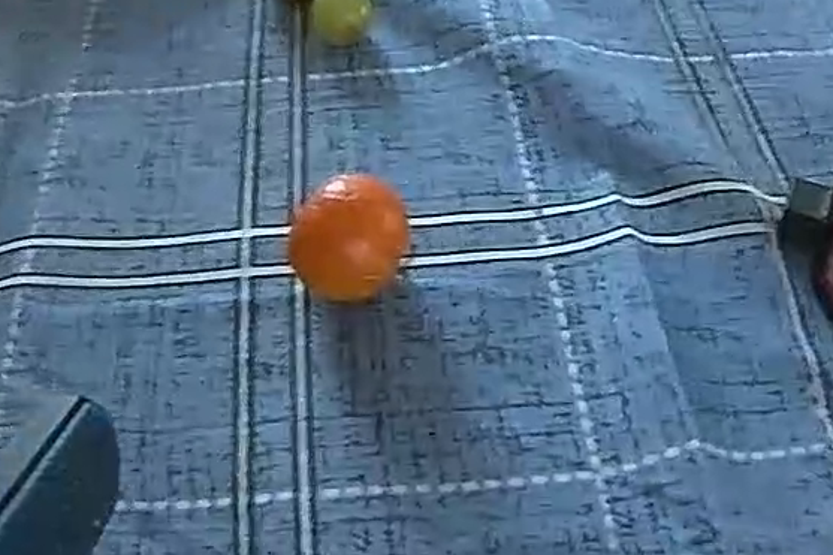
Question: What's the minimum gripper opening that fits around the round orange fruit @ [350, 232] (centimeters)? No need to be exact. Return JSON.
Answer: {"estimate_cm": 3}

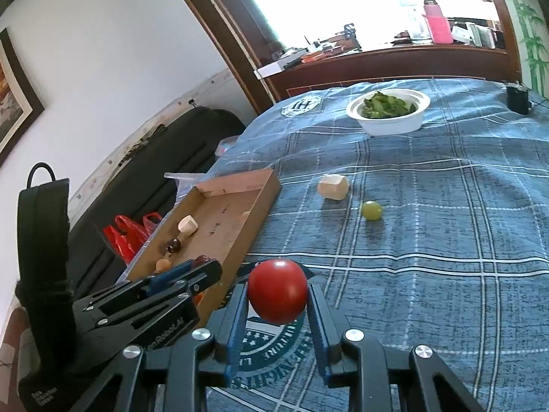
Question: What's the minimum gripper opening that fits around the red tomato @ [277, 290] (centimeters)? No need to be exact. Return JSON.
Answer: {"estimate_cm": 3}

